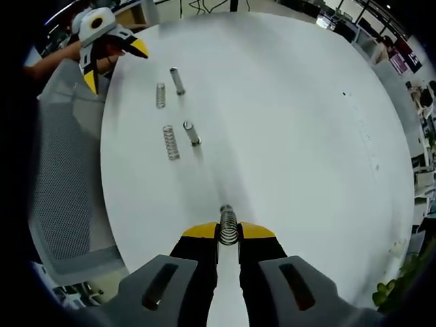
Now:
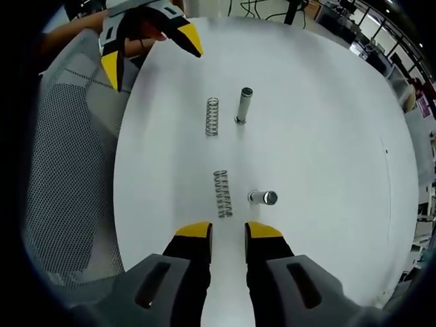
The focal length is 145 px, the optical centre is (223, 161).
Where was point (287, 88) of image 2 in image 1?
[219, 61]
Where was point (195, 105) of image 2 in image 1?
[149, 92]
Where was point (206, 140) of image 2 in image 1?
[157, 112]
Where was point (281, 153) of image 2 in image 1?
[213, 107]
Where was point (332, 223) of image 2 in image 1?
[282, 156]
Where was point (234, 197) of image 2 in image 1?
[180, 144]
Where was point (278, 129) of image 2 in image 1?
[210, 91]
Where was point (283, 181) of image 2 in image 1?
[217, 125]
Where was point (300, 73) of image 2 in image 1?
[233, 47]
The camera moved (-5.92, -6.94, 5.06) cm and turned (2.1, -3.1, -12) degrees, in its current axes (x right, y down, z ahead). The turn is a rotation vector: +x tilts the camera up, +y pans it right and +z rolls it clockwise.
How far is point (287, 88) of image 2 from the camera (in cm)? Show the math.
In image 1: (219, 61)
Lens distortion: too large to triangulate
Depth ≈ 20.4 cm
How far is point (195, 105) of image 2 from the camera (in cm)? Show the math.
In image 1: (149, 92)
Lens distortion: too large to triangulate
Depth ≈ 19.1 cm
